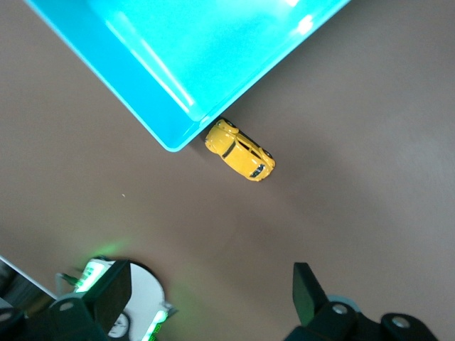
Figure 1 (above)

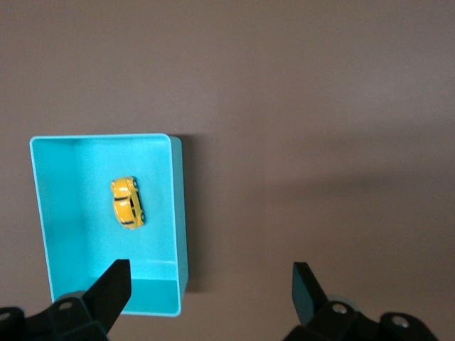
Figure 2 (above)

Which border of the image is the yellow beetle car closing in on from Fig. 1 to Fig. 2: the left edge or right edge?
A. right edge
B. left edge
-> B. left edge
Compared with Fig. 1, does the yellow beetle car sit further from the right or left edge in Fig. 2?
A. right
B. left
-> A. right
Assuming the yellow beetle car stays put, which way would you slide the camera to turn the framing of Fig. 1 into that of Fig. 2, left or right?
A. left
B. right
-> B. right
